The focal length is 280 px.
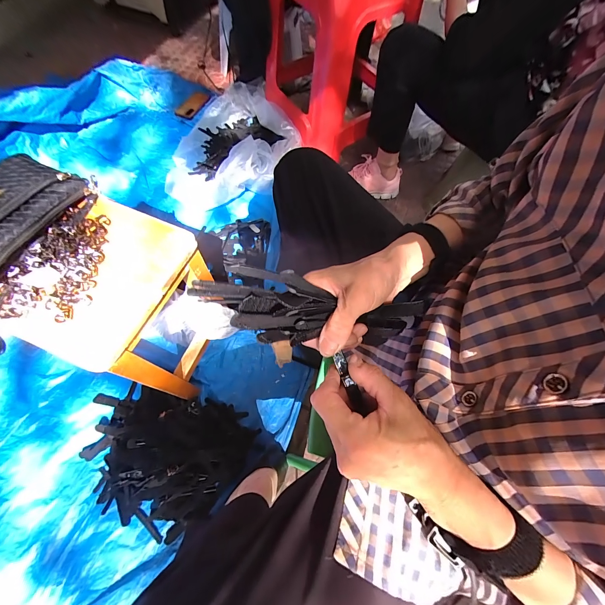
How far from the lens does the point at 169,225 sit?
43.4cm

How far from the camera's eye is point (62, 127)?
105.7cm

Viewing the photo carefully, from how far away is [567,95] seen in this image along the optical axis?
210 millimetres

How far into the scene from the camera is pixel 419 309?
272mm

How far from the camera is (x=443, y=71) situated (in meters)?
0.58

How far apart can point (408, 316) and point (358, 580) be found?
0.771ft

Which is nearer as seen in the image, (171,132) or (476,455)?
(476,455)

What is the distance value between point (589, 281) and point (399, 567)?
0.28 m

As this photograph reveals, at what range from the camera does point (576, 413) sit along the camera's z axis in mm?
162

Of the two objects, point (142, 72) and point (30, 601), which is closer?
point (30, 601)

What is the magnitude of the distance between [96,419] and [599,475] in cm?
85.6

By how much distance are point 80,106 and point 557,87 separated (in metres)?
1.52

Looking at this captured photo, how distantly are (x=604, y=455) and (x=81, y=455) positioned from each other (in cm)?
86.4

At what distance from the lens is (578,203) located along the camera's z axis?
191 millimetres

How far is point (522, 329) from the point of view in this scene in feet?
0.65

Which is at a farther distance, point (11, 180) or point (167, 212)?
point (167, 212)

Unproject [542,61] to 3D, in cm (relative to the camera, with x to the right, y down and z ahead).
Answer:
(49.5, -49.7, 58.0)

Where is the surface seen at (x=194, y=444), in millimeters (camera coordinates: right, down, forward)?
(-236, 311, 614)

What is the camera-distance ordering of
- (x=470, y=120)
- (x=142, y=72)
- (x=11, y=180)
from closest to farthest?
1. (x=11, y=180)
2. (x=470, y=120)
3. (x=142, y=72)

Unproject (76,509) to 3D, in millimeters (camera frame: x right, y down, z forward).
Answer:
(-481, 439, 597)

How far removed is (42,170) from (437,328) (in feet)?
1.90

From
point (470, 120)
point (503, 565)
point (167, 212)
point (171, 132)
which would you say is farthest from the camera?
point (171, 132)

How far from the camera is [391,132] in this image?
0.88 metres
